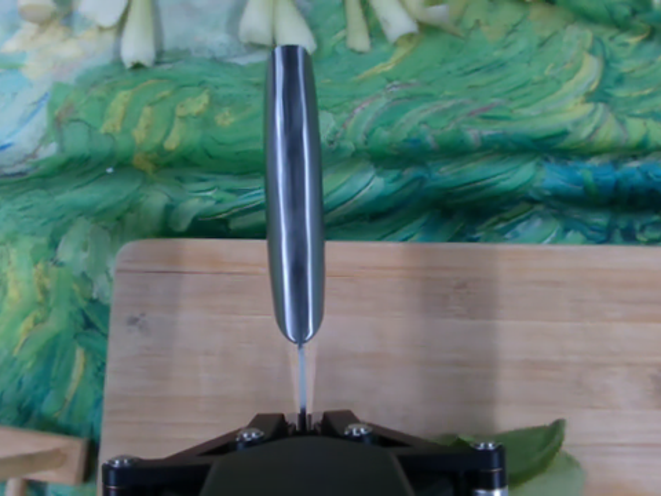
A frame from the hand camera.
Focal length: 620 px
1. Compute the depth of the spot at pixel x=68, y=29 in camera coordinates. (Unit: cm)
38.6 centimeters.
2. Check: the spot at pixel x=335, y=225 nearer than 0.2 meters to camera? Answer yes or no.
No.
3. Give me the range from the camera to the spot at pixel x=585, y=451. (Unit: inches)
12.0 inches.
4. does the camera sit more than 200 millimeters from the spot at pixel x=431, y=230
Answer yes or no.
Yes.
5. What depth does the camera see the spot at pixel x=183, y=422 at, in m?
0.307 meters.
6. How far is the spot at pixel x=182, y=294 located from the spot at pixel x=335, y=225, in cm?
8.2 centimeters.
